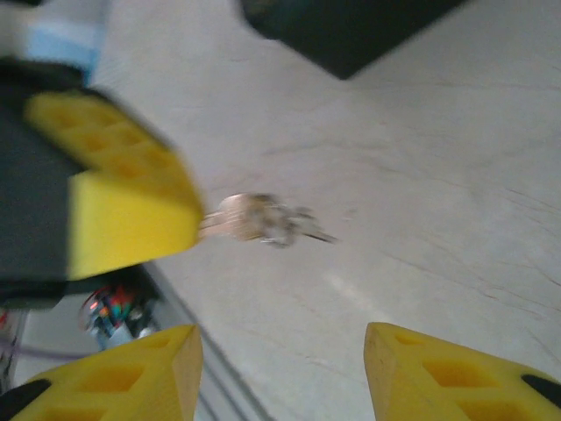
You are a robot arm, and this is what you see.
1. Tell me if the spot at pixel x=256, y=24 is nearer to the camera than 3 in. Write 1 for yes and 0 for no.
0
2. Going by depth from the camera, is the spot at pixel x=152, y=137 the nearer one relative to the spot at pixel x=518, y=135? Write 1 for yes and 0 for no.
1
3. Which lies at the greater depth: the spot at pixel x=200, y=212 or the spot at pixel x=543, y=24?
The spot at pixel x=543, y=24.
